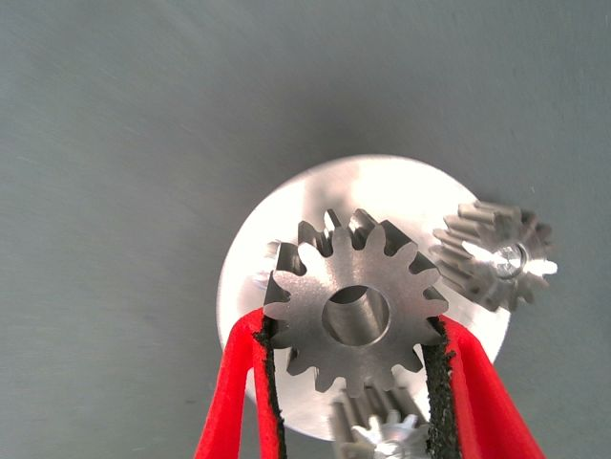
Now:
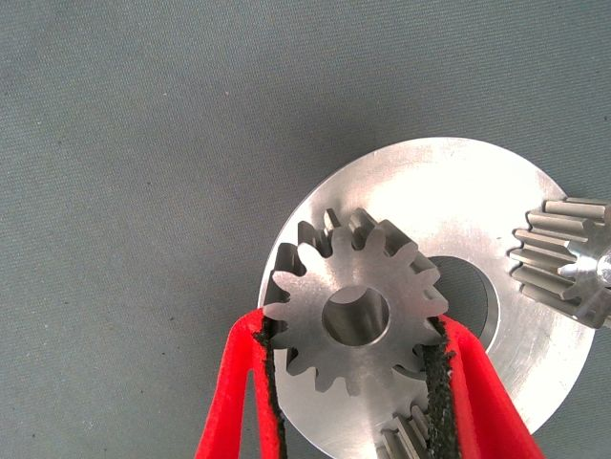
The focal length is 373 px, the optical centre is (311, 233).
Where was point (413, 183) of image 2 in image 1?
[346, 194]
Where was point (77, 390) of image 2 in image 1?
[69, 380]
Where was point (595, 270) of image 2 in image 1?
[489, 263]
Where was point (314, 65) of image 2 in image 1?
[258, 98]
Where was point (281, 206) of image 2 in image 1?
[235, 217]
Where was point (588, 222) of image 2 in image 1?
[482, 225]
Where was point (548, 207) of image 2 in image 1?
[462, 212]
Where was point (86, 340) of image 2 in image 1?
[75, 337]
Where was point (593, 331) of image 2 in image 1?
[509, 313]
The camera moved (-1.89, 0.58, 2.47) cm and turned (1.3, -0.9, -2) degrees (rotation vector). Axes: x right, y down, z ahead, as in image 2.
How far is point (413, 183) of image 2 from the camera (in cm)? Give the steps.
Same point in image 1: (346, 194)
Lens distortion: small
With the camera's turn undone = (346, 194) rotated by (-1.3, 0.9, 2) degrees = (353, 204)
Shift in x = 353 - 413 = -60 px
Pixels from centre = 353 - 311 = 42 px
Depth = (focal length * move right - pixels from centre * move ahead) / shift = (373 * (-1.89) - 42 * 2.47) / (-60) = (-704.97 - 103.74) / (-60) = -808.71 / (-60) = 13.5 cm
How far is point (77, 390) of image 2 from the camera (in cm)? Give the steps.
Same point in image 1: (69, 380)
Lens distortion: small
With the camera's turn undone = (69, 380) rotated by (-1.3, 0.9, 2) degrees = (70, 380)
Shift in y = 380 - 390 = -10 px
Pixels from centre = 380 - 233 = 147 px
Depth = (focal length * move down - pixels from centre * move ahead) / shift = (373 * 0.58 - 147 * 2.47) / (-10) = (216.34 - 363.09) / (-10) = -146.75 / (-10) = 14.7 cm
